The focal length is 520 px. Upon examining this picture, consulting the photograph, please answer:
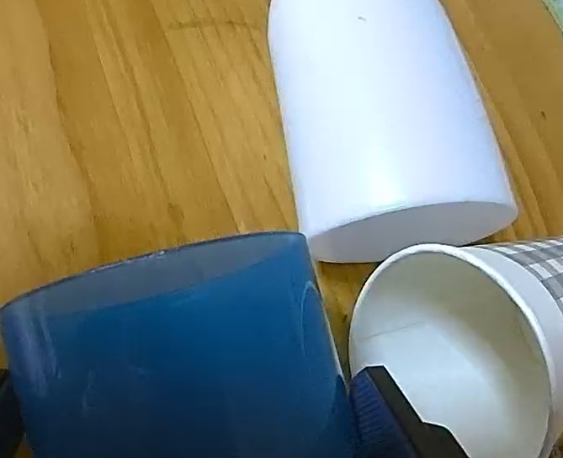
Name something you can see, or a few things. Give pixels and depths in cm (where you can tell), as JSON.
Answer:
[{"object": "white cup", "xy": [384, 113], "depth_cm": 12.5}, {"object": "checked paper cup", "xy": [502, 325]}]

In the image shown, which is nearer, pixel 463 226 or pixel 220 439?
pixel 220 439

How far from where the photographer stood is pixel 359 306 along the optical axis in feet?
0.47

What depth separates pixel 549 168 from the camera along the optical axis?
0.22 metres

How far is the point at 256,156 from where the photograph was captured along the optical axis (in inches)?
6.53

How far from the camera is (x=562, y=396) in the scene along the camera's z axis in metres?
0.10

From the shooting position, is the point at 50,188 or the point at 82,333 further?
the point at 50,188

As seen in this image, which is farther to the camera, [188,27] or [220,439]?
[188,27]

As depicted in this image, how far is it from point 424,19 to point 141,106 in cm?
9.1

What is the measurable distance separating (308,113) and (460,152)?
42 mm

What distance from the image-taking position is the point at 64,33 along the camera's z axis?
15.6 centimetres

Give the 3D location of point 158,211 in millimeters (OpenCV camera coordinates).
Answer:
(-36, -5, 149)

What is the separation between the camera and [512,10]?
10.14 inches

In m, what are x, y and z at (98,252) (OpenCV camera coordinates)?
(-0.051, 0.007, 0.139)

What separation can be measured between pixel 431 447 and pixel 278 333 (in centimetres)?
3.5

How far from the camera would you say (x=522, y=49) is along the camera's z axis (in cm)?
24.7

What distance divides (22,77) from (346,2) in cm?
10.3

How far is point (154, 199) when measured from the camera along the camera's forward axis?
150 mm
